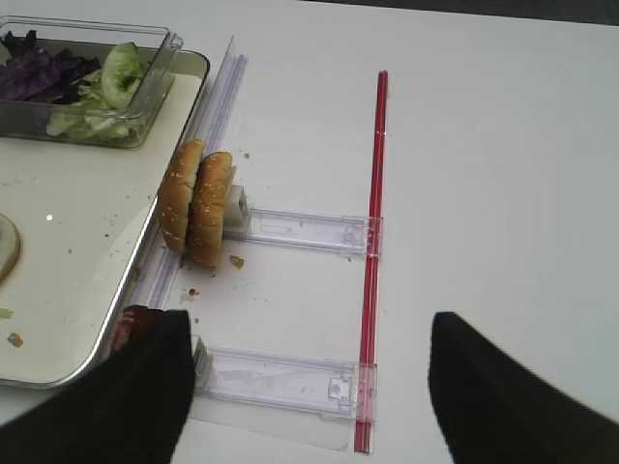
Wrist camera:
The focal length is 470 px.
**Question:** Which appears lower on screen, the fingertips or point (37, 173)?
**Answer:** the fingertips

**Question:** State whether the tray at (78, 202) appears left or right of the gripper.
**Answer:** left

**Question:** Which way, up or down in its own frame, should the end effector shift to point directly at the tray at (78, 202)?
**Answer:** down

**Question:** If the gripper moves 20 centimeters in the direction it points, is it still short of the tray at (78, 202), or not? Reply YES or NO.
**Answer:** YES

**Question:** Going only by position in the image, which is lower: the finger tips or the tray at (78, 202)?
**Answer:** the finger tips

